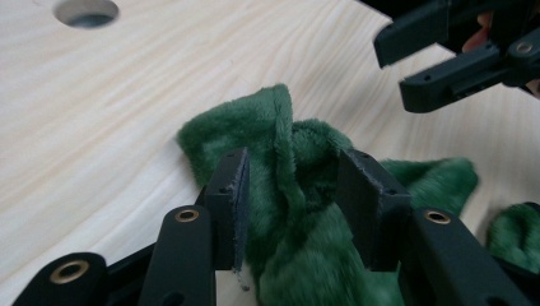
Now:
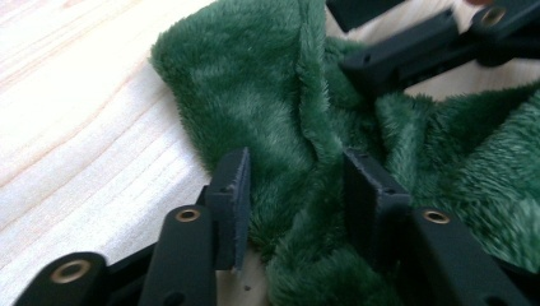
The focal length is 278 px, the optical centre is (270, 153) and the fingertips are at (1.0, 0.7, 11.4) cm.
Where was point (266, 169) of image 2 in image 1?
[256, 210]
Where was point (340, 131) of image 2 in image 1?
[302, 188]
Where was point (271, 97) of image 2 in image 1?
[257, 163]
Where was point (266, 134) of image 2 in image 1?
[254, 187]
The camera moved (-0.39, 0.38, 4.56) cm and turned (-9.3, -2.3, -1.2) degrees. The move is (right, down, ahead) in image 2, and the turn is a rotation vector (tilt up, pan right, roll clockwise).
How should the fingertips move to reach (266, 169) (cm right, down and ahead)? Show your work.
In image 1: (256, 210)
Lens distortion: small
With the camera's turn undone = (256, 210) rotated by (9.3, 2.3, 1.2) degrees = (267, 164)
Parallax in y = 164 - 169 = -5 px, too small to triangulate
Depth by eye ≈ 9.6 cm
Right of the camera = (x - centre x) · depth / focal length = (266 - 270) · 9.6 / 278 = -0.1 cm
Down from the camera = (y - centre y) · depth / focal length = (169 - 153) · 9.6 / 278 = 0.6 cm
Offset = (right, down, depth) - fingertips = (-0.1, 0.6, 9.6) - (1.0, 0.7, 11.4) = (-1.1, -0.1, -1.8) cm
Is that point where the fingertips would close? yes
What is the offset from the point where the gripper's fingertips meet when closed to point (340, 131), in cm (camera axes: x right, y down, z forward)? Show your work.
In image 1: (302, 188)
Lens distortion: small
With the camera's turn undone = (302, 188) rotated by (9.3, 2.3, 1.2) degrees = (313, 144)
Parallax in x = 313 - 340 = -27 px
Pixels from centre = 313 - 270 = 43 px
Depth = (focal length · move right - pixels from centre · move ahead) / parallax = (278 · (-0.39) - 43 · 4.56) / (-27) = (-108.42 - 196.08) / (-27) = -304.5 / (-27) = 11.3 cm
Right of the camera = (x - centre x) · depth / focal length = (340 - 270) · 11.3 / 278 = 2.8 cm
Down from the camera = (y - centre y) · depth / focal length = (131 - 153) · 11.3 / 278 = -0.9 cm
Offset = (right, down, depth) - fingertips = (2.8, -0.9, 11.3) - (1.0, 0.7, 11.4) = (1.8, -1.6, -0.1) cm
Is that point where the fingertips would close? maybe
